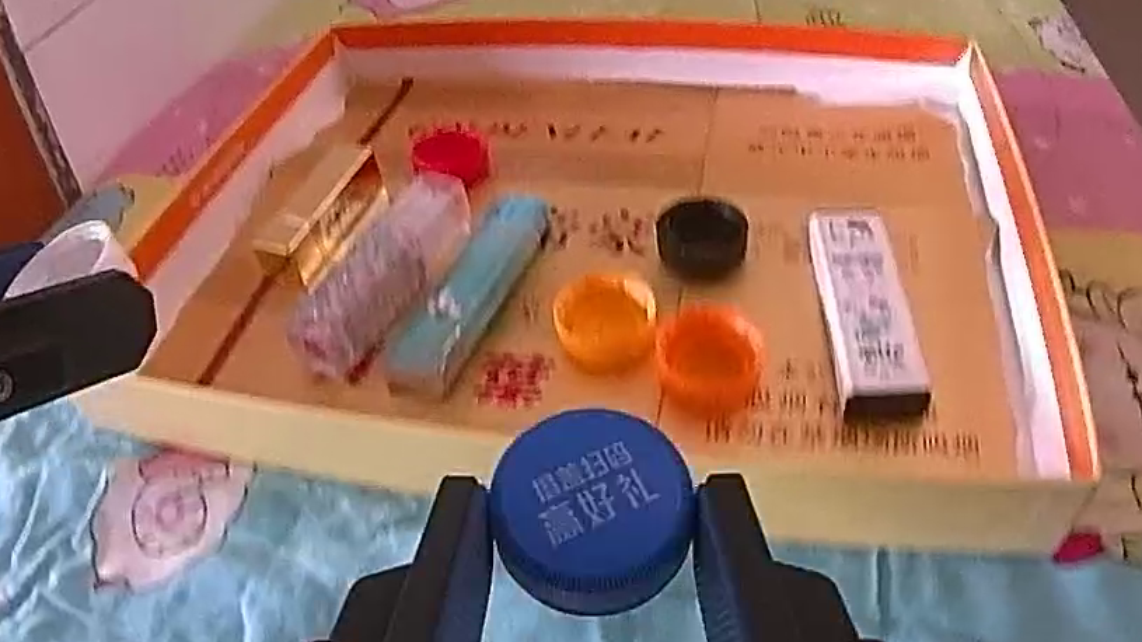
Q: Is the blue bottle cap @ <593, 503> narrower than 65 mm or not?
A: yes
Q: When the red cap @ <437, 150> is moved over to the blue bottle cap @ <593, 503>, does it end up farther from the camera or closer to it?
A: closer
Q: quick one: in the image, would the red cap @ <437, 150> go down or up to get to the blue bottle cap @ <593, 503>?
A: down
